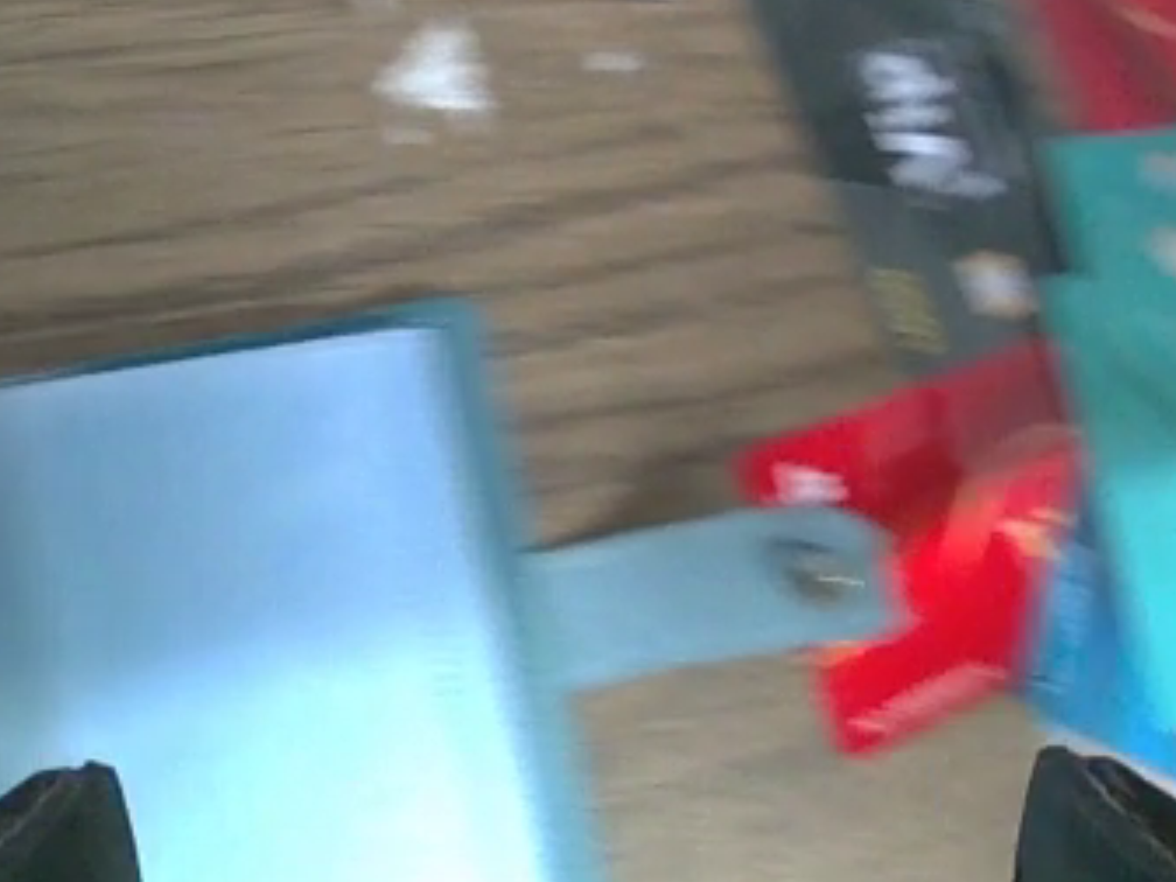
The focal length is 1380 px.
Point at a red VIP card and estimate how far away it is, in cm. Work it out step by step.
Position in the image: (957, 463)
Endpoints: (886, 396), (994, 692)
Apparent span = sqrt((994 - 886)^2 + (692 - 396)^2) = 315 px
Physical span ≈ 5.4 cm
Depth = focal length * physical span / apparent span = 1380 * 5.4 / 315 = 23.7 cm
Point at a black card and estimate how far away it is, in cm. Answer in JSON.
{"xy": [880, 8], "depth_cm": 25.4}
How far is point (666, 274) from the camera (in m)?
0.229
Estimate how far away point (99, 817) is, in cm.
9.3
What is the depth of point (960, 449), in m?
0.243
